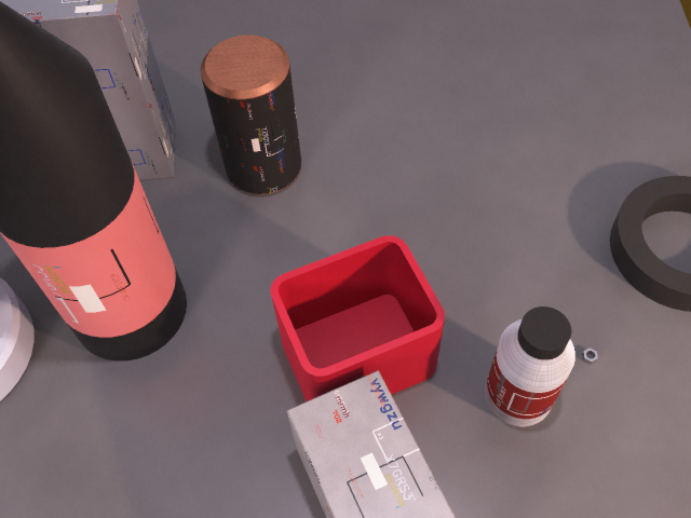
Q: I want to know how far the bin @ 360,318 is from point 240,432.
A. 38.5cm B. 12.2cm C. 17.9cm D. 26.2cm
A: B
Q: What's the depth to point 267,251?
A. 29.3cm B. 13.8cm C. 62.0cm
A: C
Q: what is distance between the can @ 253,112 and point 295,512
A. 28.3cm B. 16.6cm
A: A
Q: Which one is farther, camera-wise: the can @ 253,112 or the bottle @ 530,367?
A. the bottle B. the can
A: B
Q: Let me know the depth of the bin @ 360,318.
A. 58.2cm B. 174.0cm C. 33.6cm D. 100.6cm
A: A
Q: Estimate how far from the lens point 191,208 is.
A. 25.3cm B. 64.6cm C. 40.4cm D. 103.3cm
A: B
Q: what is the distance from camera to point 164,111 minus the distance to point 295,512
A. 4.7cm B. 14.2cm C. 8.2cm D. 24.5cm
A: B
